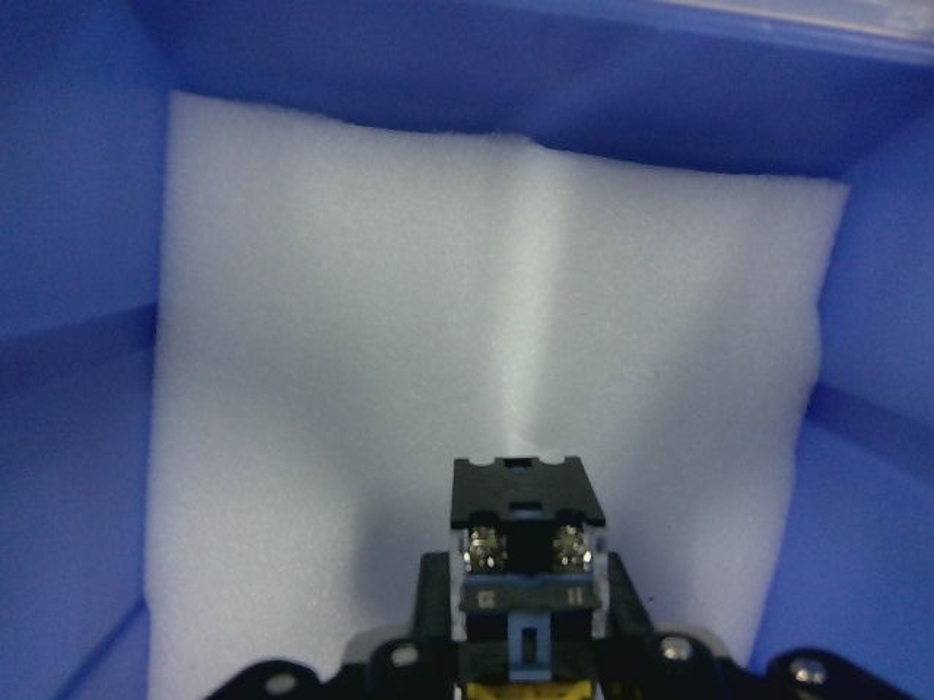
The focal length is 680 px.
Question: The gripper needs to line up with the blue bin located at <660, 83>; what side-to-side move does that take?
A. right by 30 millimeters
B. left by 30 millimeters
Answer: A

